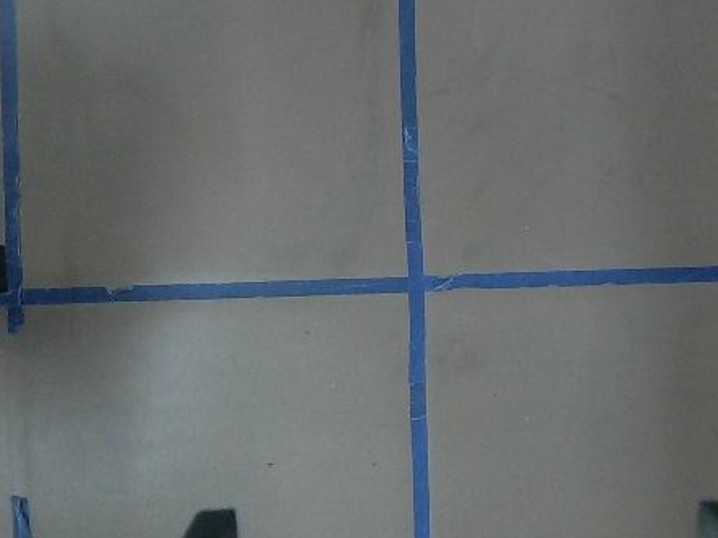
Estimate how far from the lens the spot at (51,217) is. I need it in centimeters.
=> 47.3 centimeters
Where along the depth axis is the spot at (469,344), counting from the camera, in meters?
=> 0.474 meters
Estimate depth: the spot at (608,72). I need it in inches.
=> 18.4 inches
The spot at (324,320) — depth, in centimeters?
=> 47.5 centimeters
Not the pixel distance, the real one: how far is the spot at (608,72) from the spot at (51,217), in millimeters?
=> 358 millimeters
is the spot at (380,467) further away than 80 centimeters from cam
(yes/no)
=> No
